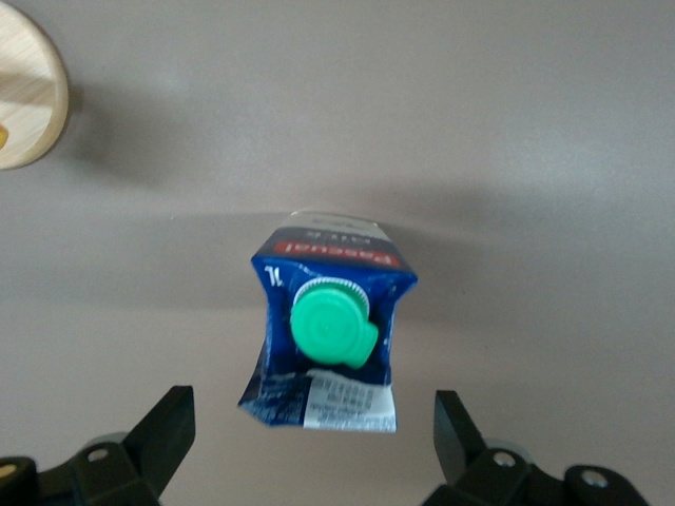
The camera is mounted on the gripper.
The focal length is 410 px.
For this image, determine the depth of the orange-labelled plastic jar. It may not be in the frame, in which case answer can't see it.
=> can't see it
